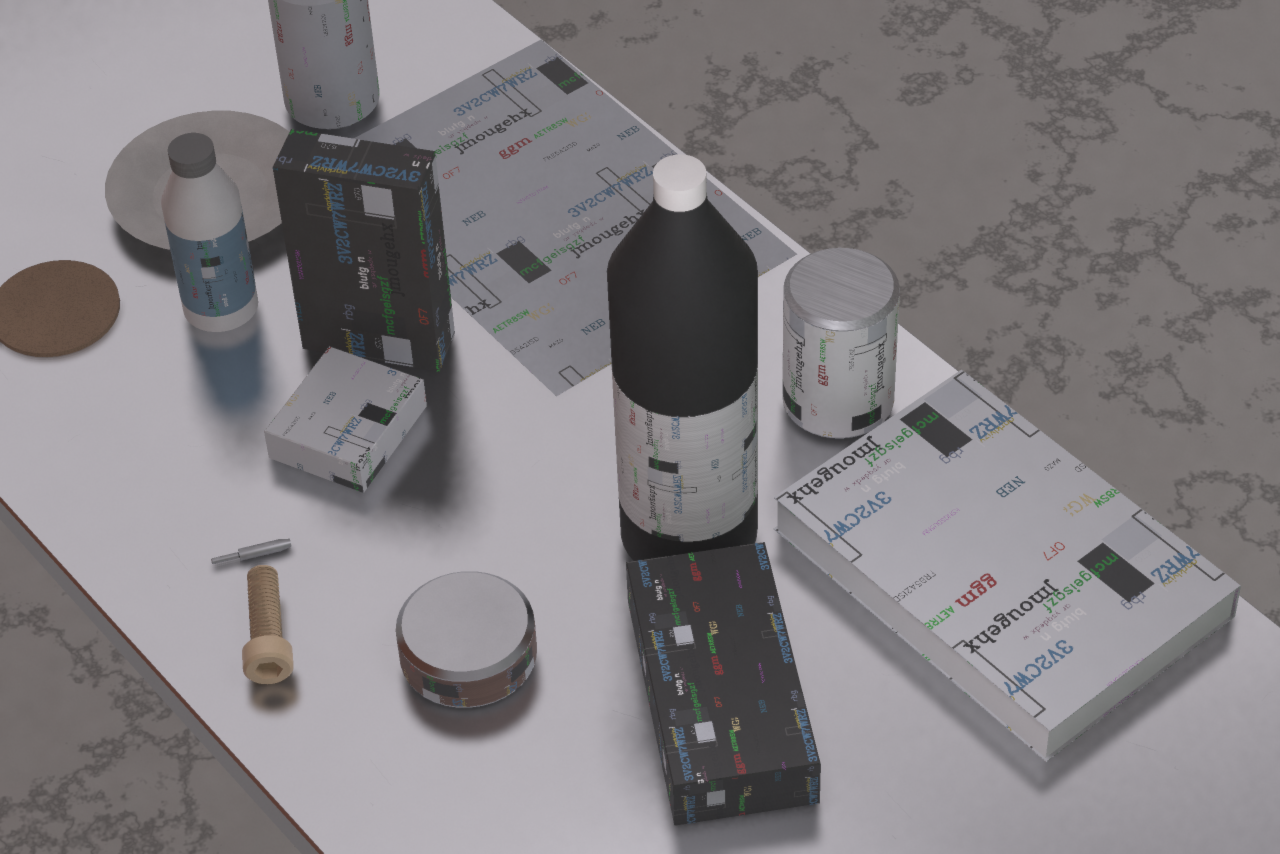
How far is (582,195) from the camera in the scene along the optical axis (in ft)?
6.911

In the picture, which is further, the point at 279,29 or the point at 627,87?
the point at 627,87

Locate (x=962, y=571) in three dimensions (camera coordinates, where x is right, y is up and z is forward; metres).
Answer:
(0.199, -0.089, 1.827)

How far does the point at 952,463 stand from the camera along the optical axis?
188.6 cm

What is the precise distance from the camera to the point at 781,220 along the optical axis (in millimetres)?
3424

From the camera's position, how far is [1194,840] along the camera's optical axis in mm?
1728

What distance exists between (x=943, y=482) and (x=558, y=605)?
25.5cm

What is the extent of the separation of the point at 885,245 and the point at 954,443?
151.2 centimetres

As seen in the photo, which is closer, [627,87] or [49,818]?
[49,818]

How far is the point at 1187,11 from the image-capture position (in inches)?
143.66

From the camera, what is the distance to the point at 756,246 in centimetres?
206.7

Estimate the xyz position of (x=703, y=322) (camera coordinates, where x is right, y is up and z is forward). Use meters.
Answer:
(0.036, 0.060, 1.696)

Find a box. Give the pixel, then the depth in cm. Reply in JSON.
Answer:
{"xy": [366, 248], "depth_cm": 192.2}

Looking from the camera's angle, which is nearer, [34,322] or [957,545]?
[957,545]

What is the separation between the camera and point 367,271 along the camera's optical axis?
1.939 m

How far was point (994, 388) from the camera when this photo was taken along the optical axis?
3.238 metres

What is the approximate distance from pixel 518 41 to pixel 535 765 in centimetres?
66.2

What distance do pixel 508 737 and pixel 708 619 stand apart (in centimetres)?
14.0
